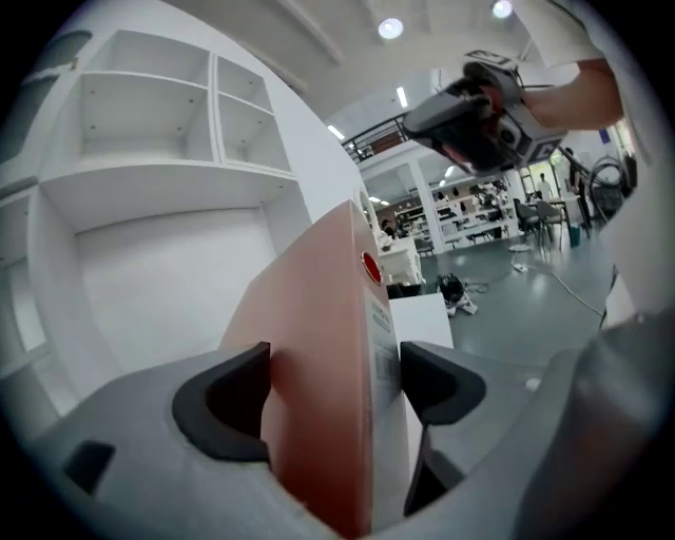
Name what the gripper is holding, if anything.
a pinkish folder or file box

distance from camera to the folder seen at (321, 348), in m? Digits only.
0.09

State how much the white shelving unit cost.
can't tell from the photo

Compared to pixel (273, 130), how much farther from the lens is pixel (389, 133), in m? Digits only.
2.77

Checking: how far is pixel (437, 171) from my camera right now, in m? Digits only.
3.73

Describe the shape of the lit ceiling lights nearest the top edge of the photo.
round

